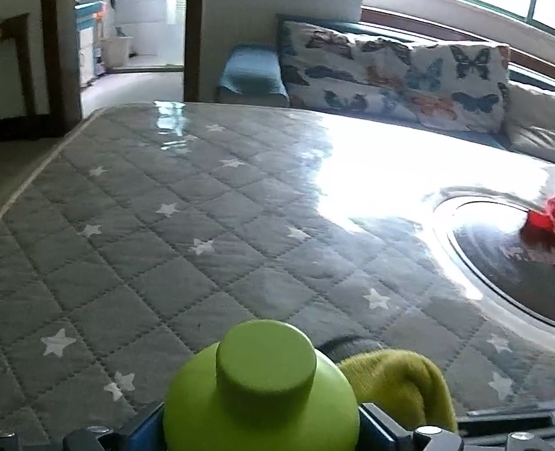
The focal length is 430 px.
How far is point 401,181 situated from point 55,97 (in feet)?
7.244

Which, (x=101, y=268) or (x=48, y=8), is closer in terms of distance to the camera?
(x=101, y=268)

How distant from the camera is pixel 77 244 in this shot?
1.112 feet

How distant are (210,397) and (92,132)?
1.786ft

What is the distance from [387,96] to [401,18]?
73.2 centimetres

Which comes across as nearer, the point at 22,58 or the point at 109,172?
the point at 109,172

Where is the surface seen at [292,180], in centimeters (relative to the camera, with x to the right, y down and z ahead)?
(1.7, -5.0, 47.4)

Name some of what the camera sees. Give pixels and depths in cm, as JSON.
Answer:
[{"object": "green bottle", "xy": [261, 419], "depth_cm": 10.1}, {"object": "table", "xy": [145, 258], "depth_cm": 33.1}]

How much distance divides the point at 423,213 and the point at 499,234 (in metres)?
0.097

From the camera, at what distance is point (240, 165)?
1.615 feet

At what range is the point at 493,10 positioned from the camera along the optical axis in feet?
8.201

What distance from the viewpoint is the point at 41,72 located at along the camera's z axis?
6.610 ft

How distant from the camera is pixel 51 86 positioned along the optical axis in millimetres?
2065

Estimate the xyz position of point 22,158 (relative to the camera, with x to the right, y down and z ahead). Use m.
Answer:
(-1.316, -0.409, 1.959)

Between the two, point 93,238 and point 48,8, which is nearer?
point 93,238

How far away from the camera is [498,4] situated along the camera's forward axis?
2.480 m

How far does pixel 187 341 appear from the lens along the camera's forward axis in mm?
265

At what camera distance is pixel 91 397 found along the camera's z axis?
0.717 ft
